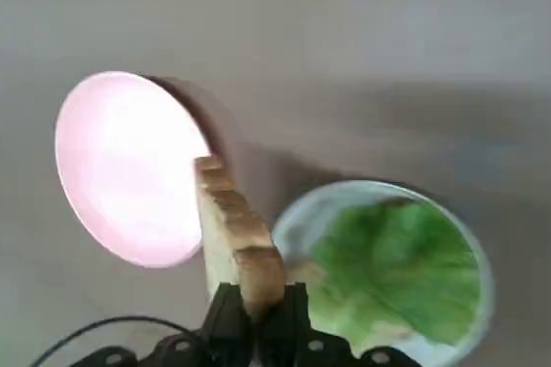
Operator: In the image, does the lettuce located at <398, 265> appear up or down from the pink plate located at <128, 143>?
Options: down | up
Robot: down
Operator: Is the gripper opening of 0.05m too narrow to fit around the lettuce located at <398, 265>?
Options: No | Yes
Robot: Yes
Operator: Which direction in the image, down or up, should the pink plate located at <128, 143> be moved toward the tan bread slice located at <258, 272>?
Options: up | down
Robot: down
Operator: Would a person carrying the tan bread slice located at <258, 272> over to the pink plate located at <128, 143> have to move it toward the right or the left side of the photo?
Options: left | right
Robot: left
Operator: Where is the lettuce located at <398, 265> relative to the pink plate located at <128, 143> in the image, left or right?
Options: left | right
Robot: right
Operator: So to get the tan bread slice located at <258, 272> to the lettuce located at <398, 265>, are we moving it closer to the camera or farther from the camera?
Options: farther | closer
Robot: farther
